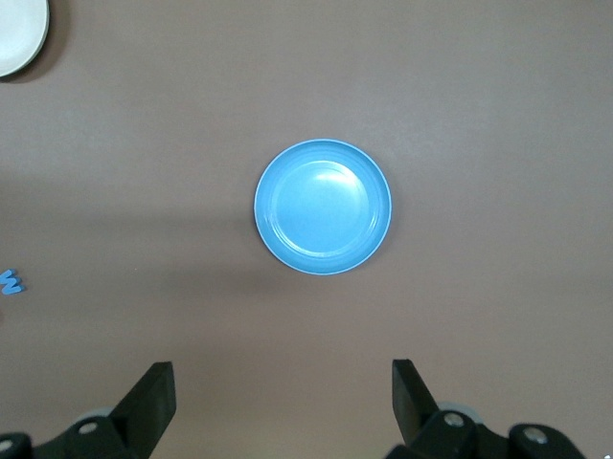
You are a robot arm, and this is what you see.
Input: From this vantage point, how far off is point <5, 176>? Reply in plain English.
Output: Approximately 57.0 cm.
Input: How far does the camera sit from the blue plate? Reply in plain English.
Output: It's roughly 55.2 cm from the lens.
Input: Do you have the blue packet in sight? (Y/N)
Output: N
